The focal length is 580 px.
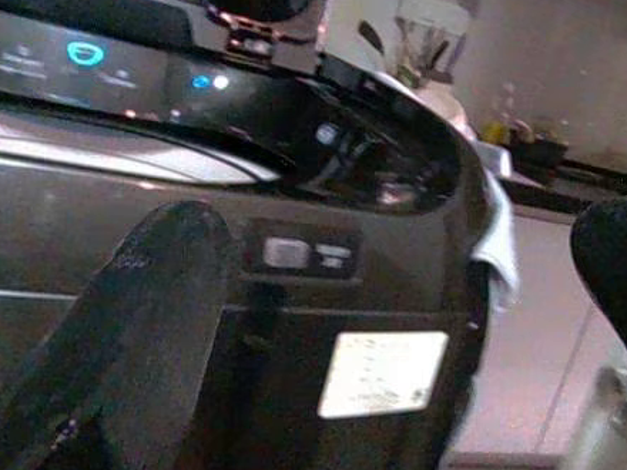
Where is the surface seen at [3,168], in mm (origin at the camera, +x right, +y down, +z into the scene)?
(-115, -25, 225)

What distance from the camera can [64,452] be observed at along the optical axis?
60mm

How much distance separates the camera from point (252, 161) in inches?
22.92

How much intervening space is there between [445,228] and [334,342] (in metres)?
0.08

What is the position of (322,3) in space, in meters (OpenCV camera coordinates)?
(0.009, -0.231, 0.564)

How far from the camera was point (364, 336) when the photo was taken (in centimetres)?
28.3

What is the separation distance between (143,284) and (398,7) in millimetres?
1079

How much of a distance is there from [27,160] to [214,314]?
168 millimetres

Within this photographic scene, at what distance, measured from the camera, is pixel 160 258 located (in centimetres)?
8.1

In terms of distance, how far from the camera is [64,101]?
529 millimetres

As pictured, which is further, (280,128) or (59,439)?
(280,128)

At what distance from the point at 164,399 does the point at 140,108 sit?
0.52 meters

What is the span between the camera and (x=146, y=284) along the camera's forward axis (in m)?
0.07

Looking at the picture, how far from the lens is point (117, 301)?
0.07 m

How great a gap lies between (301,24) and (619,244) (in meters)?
0.52

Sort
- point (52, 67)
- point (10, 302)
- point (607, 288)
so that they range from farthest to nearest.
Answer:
point (52, 67), point (10, 302), point (607, 288)

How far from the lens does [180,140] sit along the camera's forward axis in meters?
0.56

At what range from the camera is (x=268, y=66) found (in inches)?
22.17

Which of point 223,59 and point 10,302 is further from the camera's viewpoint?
point 223,59

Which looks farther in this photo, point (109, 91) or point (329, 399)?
point (109, 91)

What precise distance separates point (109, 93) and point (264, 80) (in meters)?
0.14

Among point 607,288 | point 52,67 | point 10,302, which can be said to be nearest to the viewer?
point 607,288

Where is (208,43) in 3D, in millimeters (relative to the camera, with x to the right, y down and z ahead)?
(-98, -181, 543)
